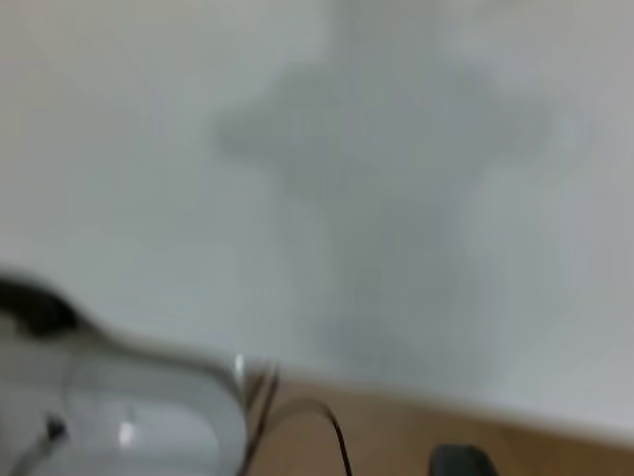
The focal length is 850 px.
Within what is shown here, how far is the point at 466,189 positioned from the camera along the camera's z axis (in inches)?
17.06

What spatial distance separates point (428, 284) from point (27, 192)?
8.23 inches

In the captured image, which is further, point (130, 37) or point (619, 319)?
point (619, 319)

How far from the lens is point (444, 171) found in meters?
0.430

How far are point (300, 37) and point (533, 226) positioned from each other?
152mm

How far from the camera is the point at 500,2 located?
0.409 m

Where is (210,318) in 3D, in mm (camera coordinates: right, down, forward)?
(-56, 42, 443)

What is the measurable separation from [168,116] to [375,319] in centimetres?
15.0

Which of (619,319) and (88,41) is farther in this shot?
(619,319)

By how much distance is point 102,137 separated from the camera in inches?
16.29

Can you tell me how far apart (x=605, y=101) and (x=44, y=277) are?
0.959 ft

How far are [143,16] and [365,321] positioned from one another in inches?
7.43

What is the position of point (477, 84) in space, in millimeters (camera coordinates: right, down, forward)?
(77, -74, 419)

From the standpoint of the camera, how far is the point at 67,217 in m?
0.423

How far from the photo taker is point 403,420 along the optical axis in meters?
1.155

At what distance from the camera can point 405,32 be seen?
410mm

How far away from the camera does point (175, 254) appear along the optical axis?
0.432 meters

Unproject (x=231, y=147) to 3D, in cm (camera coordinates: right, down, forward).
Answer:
(-4.2, -4.4, 41.9)

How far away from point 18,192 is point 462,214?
22.2 cm

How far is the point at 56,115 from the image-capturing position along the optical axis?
409mm
